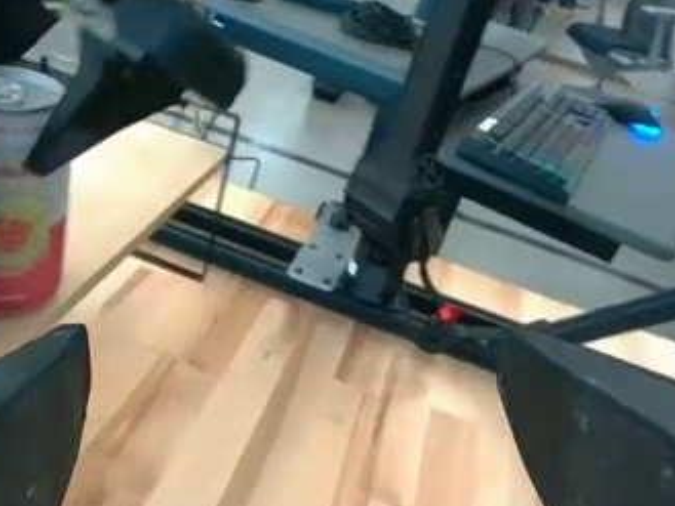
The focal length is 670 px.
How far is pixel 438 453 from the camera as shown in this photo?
0.563m

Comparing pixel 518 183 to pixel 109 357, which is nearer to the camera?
pixel 109 357

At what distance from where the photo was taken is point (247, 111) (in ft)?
10.662

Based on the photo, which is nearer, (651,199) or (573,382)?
(573,382)

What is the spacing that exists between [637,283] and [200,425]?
2682mm

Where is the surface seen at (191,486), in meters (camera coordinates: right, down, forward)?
(-0.103, 0.165, 0.461)

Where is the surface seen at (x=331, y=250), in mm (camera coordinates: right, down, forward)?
(-9, -3, 735)

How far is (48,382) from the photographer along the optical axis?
3.22 inches

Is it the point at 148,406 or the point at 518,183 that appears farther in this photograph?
the point at 518,183

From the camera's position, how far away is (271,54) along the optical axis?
1.029 metres

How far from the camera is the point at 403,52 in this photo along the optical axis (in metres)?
1.053

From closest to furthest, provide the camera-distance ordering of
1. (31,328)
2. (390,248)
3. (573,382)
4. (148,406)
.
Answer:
(573,382) < (31,328) < (148,406) < (390,248)

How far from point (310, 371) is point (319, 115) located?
3005mm

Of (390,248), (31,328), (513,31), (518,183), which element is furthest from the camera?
(513,31)

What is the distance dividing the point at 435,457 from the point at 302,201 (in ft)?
7.125

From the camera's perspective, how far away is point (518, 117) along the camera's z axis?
1075mm

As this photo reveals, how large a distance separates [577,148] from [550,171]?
0.145m

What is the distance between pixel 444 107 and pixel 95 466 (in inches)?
15.97

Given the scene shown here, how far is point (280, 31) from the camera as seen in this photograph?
3.325ft

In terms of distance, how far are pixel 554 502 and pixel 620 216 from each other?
901 mm

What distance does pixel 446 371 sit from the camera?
0.654 m

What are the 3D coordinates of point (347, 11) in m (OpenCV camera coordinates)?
(0.014, -0.410, 1.130)

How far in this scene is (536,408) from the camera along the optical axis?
10.0cm
